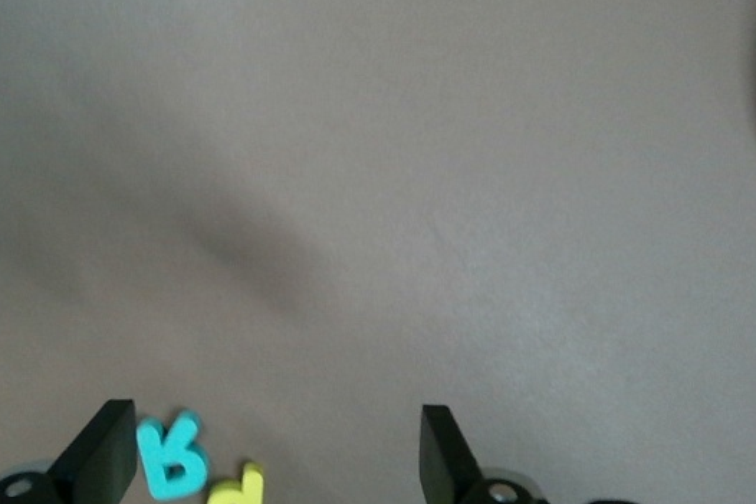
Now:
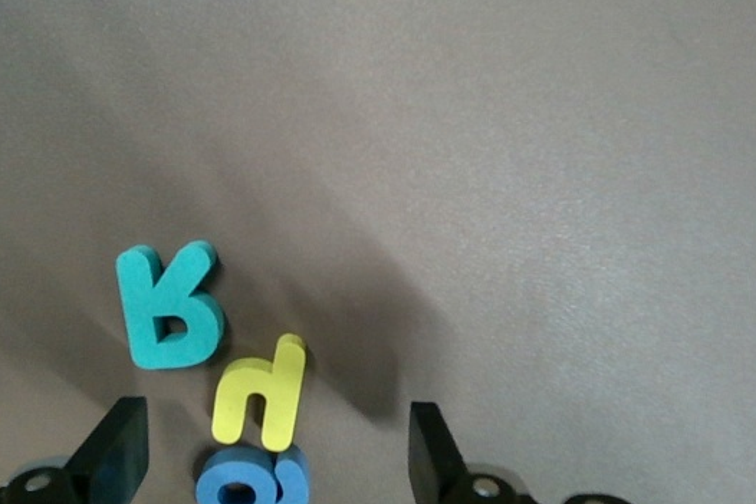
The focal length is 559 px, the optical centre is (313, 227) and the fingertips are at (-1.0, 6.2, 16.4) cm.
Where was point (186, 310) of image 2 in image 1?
[183, 458]
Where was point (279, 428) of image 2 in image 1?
out of view
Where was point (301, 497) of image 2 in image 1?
out of view
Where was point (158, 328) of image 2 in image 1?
[167, 472]
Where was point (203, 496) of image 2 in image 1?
out of view
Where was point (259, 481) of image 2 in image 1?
out of view
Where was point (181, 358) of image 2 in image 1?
[183, 490]
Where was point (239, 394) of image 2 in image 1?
out of view
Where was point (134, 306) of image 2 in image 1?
[149, 460]
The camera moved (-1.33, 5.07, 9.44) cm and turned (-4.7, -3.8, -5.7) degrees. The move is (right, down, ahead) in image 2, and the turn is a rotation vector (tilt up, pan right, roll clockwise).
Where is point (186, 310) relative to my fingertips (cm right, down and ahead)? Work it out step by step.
Match in image 1: (183, 458)
Lens distortion: small
Without the rotation = (183, 458) rotated by (4.7, 3.8, 5.7) degrees = (206, 392)
Disparity in y = 392 − 310 = 82 px
Pixels from centre = 392 − 227 = 165 px
Depth = (focal length × move down − pixels from centre × move ahead) / disparity = (559 × 5.07 − 165 × 9.44) / 82 = (2834.13 − 1557.6) / 82 = 1276.53 / 82 = 15.6 cm
Right of the camera = (x − centre x) × depth / focal length = (186 − 313) × 15.6 / 559 = -3.5 cm
Down from the camera = (y − centre y) × depth / focal length = (310 − 227) × 15.6 / 559 = 2.3 cm
Offset = (right, down, depth) − fingertips = (-3.5, 2.3, 15.6) − (-1.0, 6.2, 16.4) = (-2.5, -3.9, -0.8) cm
Between the fingers? no
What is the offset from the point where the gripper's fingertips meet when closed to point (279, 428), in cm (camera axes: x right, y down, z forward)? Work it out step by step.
Match in image 1: out of view, so can't triangulate
Depth ≈ 15.4 cm
Right of the camera = (x − centre x) × depth / focal length = (279 − 313) × 15.4 / 559 = -0.9 cm
Down from the camera = (y − centre y) × depth / focal length = (428 − 227) × 15.4 / 559 = 5.5 cm
Offset = (right, down, depth) − fingertips = (-0.9, 5.5, 15.4) − (-1.0, 6.2, 16.4) = (0.1, -0.7, -1.0) cm
Between the fingers? yes
